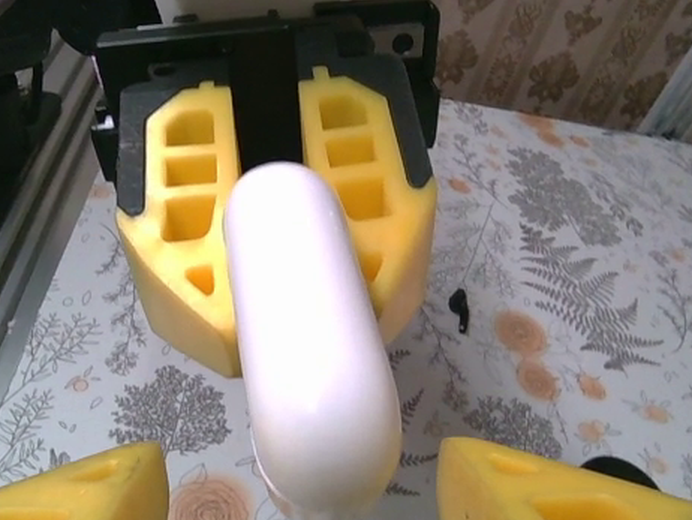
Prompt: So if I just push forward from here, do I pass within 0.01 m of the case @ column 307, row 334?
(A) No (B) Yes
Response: (A) No

